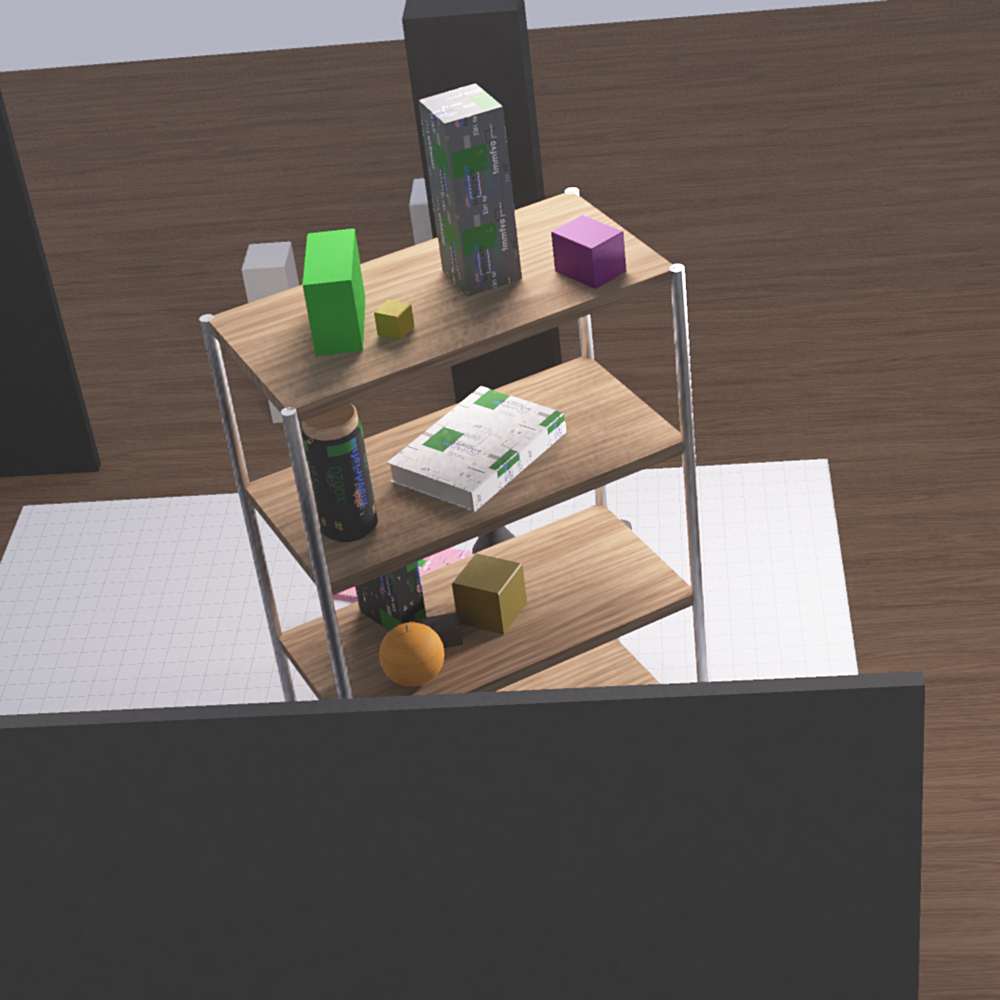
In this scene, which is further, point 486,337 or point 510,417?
point 510,417

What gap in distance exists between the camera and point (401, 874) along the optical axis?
2.111m

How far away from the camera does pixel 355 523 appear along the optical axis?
2.231 m

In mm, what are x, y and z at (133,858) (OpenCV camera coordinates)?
(-381, 373, 2116)

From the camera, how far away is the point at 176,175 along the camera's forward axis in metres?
6.281

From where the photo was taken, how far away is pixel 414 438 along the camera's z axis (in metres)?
2.404

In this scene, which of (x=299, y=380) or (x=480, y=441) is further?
(x=480, y=441)

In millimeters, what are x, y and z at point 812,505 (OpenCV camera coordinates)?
(460, 8, 2997)

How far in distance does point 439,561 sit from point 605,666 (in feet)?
1.164

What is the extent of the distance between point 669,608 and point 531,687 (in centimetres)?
31.6

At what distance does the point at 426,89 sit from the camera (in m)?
4.268

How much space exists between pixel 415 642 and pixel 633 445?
1.112 ft

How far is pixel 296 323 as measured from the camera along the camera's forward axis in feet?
7.220

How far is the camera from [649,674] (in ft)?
8.871

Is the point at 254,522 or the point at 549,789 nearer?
the point at 549,789

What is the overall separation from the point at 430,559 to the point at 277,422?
2169mm

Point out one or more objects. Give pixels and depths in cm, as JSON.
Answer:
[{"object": "book", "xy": [477, 448], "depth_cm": 232.4}]

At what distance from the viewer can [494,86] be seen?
425.6 cm
